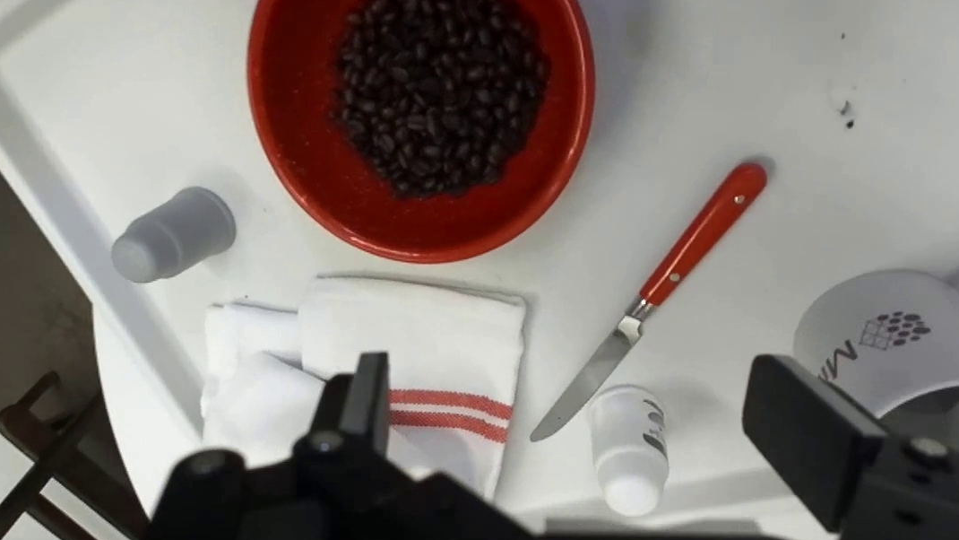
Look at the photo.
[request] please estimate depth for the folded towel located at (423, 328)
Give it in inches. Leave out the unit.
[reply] 16.0
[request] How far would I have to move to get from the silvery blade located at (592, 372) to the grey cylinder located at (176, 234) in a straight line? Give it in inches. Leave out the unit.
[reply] 10.3
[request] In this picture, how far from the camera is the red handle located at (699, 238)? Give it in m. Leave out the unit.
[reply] 0.342
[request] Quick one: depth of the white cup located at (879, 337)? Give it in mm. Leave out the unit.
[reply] 296
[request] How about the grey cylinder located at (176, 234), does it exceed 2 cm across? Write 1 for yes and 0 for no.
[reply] 1
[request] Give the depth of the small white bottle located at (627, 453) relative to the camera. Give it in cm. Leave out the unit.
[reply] 36.4
